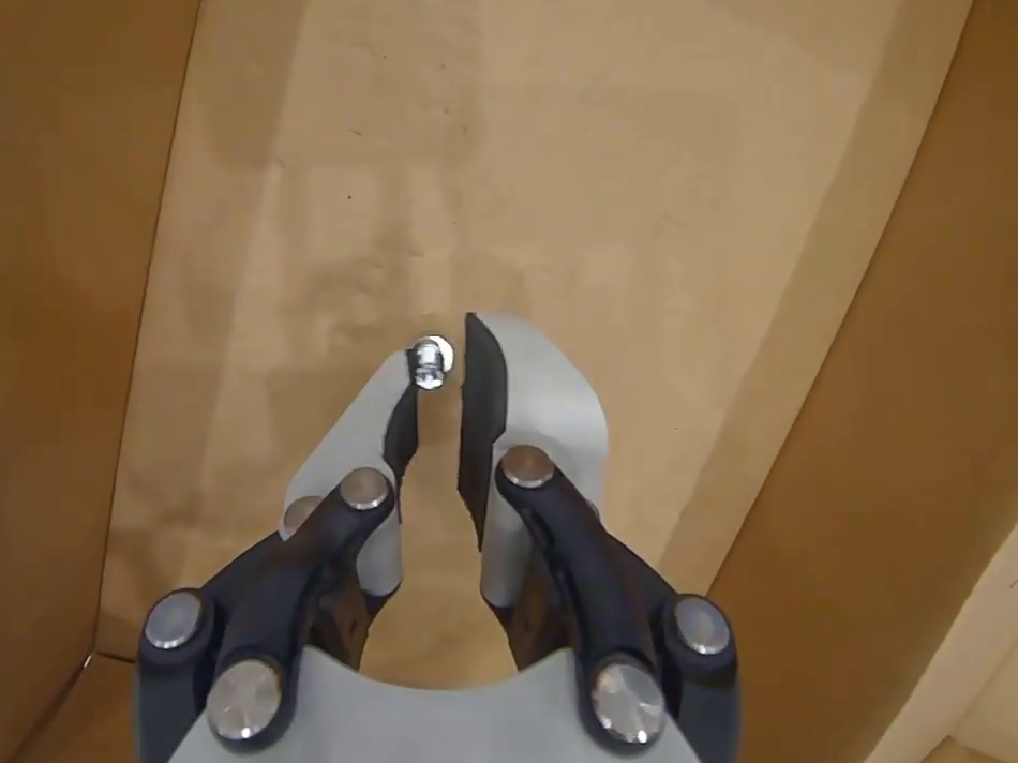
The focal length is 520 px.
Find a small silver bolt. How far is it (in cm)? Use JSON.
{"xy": [430, 361], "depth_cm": 14.2}
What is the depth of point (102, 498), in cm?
13.7
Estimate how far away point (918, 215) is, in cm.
14.5
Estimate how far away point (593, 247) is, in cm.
14.5
